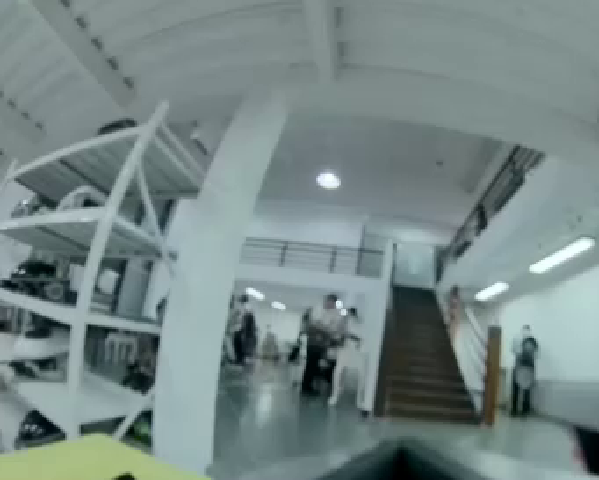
Q: Which of these two is further from the camera: the surface at column 552, row 359, the surface at column 213, row 391?
A: the surface at column 552, row 359
Q: Which of these two is further from the camera: the surface at column 473, row 262, the surface at column 357, row 87?
A: the surface at column 473, row 262
Q: Which of these two is further from the camera: the surface at column 543, row 354, the surface at column 269, row 113?
A: the surface at column 543, row 354
Q: Kindly provide the distance between the surface at column 357, row 87 and the surface at column 213, row 391. Use feet. Round it.
A: 7 ft
Q: What distance is the surface at column 466, row 433 from the camera at (feet)? Round it.
A: 6 ft
